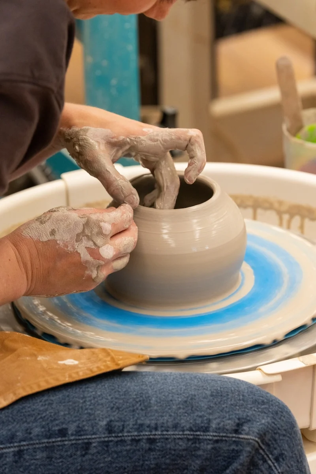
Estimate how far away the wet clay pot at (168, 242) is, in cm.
124.4
